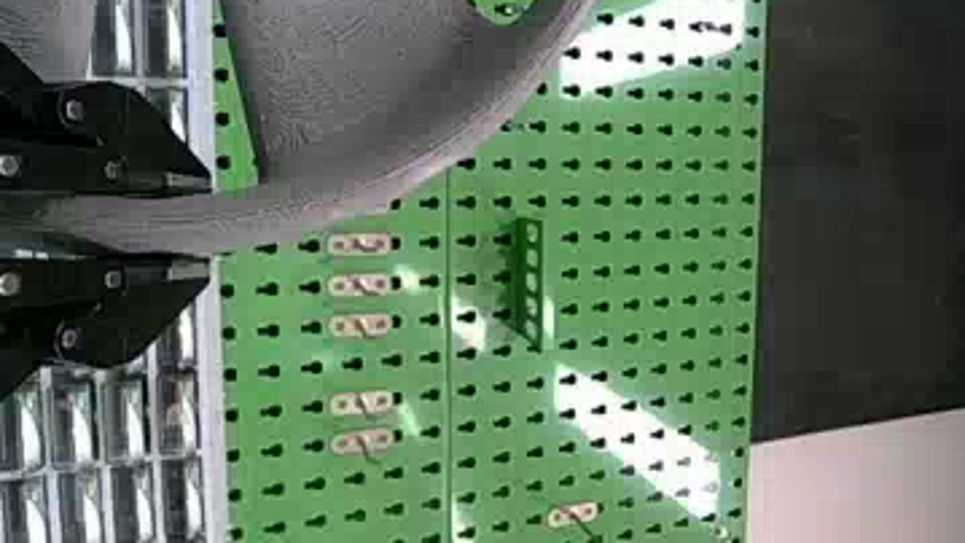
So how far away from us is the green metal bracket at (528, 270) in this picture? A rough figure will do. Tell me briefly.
Maybe 72 cm.
